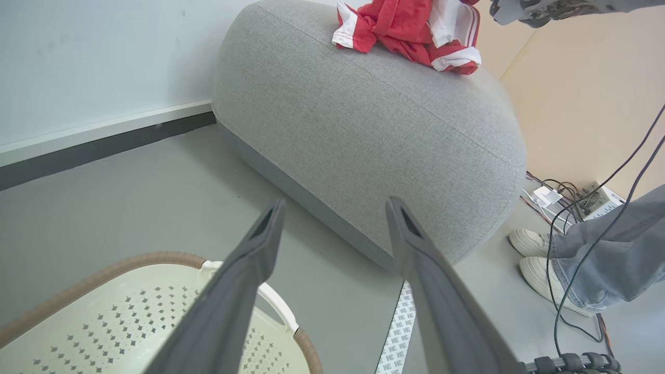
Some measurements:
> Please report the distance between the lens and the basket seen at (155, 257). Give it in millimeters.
It's about 239 millimeters away.
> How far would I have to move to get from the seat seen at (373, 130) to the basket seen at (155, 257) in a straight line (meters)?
I get 0.305 meters.
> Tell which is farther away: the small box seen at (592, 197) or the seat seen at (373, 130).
The small box is farther.
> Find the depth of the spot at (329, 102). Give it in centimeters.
It's roughly 37.9 centimeters from the lens.
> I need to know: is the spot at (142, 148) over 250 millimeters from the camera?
yes
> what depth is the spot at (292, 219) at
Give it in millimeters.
The depth is 527 millimeters.
